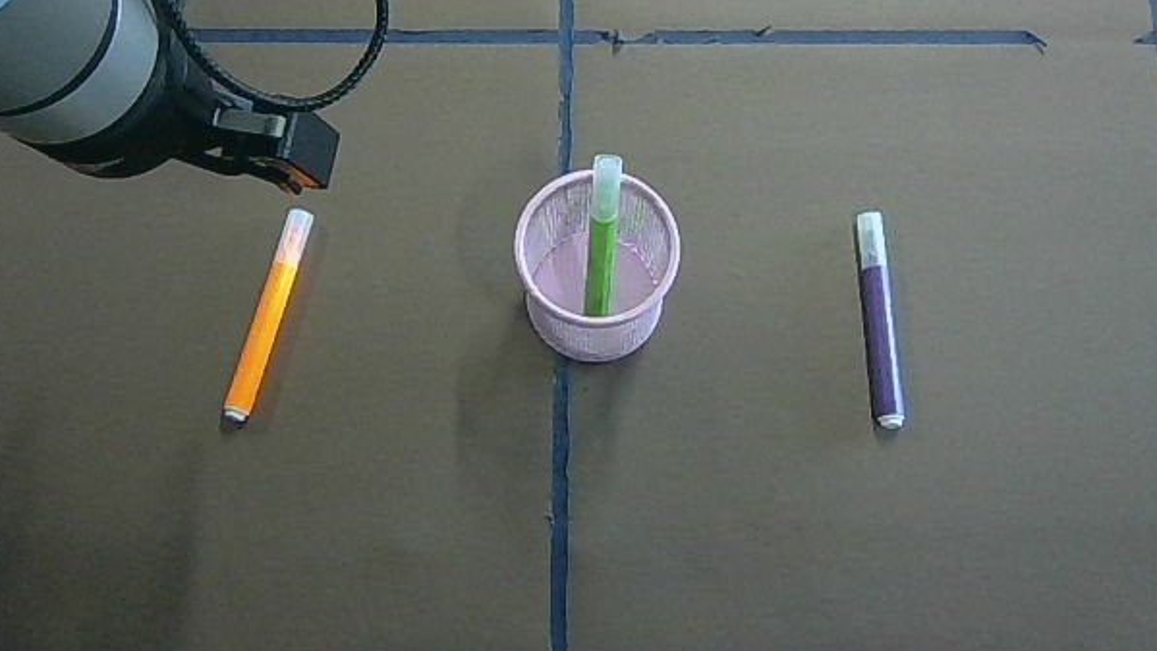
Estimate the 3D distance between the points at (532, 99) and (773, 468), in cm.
28.1
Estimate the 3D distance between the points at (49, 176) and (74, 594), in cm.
26.1
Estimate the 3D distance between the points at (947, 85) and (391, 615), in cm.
48.2
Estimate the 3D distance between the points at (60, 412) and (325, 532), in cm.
17.7
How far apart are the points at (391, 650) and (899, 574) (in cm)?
29.4
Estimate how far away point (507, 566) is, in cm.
77.9
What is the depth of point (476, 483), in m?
0.793
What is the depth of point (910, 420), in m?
0.811
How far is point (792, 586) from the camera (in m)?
0.773
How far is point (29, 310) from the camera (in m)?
0.826
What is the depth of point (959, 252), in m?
0.852
